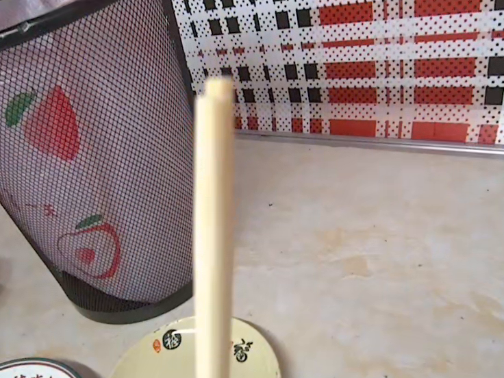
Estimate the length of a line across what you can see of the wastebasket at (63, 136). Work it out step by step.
Real size ≈ 27.1 cm
Opposite edges: (27, 20), (121, 322)
Apparent size = sqrt((121 - 27)^2 + (322 - 20)^2) = 316 px
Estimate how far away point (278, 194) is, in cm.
57.7
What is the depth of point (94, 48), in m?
0.316
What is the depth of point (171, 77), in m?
0.386
